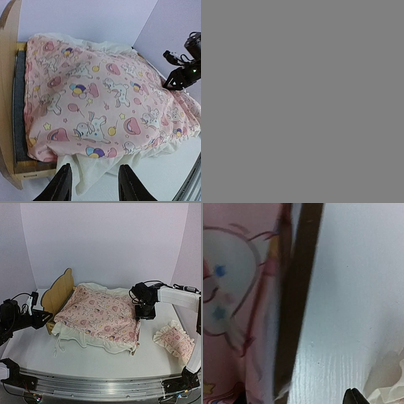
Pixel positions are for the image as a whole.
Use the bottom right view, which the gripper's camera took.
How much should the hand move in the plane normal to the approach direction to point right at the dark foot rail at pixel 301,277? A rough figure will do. Right 1 mm; up 25 mm
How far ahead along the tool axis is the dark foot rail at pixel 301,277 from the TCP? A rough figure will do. 116 mm
